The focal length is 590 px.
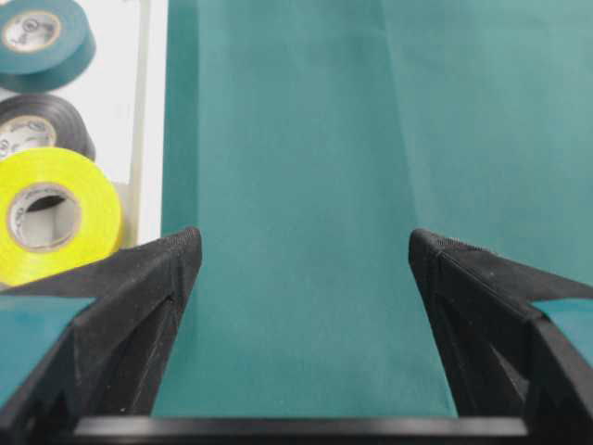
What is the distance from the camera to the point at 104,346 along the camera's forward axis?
0.11 metres

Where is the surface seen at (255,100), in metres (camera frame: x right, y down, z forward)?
(-0.020, -0.074, 0.370)

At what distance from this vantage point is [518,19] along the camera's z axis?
399 mm

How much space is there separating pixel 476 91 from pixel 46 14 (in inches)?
11.06

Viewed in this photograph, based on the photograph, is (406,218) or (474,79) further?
(474,79)

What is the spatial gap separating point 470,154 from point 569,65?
0.330 feet

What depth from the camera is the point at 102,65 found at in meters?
0.38

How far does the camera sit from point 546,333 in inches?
3.54

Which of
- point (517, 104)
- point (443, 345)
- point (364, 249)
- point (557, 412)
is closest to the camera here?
point (557, 412)

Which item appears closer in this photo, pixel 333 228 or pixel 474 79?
pixel 333 228

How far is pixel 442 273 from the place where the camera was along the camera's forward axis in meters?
0.14

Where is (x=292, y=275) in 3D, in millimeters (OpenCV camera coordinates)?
(3, 30, 315)

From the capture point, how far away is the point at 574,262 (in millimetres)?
317

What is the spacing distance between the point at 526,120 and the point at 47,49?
11.81 inches

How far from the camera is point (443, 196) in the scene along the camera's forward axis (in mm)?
338

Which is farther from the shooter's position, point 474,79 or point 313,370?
point 474,79

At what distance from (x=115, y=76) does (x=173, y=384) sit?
202 mm

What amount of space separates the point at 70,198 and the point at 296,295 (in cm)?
12.8

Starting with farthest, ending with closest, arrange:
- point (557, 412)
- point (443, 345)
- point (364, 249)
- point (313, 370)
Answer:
point (364, 249) → point (313, 370) → point (443, 345) → point (557, 412)

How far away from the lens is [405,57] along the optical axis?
386 millimetres

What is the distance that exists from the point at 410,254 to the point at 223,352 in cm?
15.5

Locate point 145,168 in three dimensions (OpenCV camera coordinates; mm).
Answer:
(-71, -25, 296)

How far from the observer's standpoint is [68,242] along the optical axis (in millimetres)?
297
